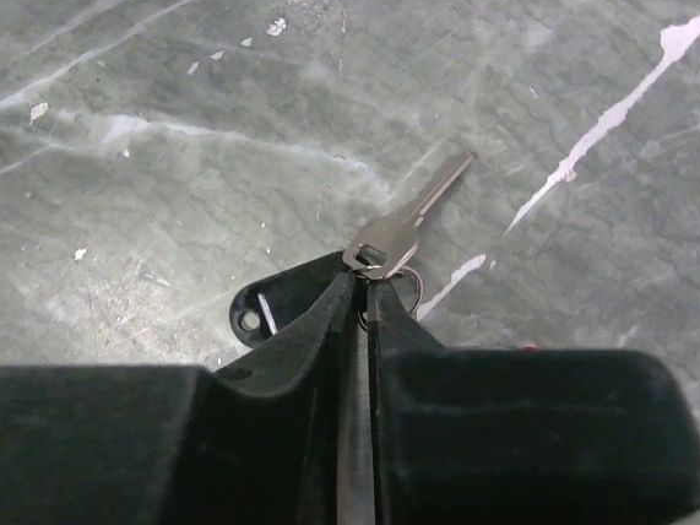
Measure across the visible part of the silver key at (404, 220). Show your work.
True span ≈ 5.2 cm
Edge pixels: (360, 272), (463, 152)
Span in pixels = √((463 - 360)² + (272 - 152)²) = 158 px
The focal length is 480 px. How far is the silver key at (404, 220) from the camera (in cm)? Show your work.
Distance = focal length × true span / span in pixels = 480 × 5.2 / 158 = 15.8 cm
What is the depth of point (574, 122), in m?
0.160
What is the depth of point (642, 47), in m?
0.162
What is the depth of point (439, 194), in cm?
15.8
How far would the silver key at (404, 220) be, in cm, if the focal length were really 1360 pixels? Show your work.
Distance = focal length × true span / span in pixels = 1360 × 5.2 / 158 = 44.8 cm
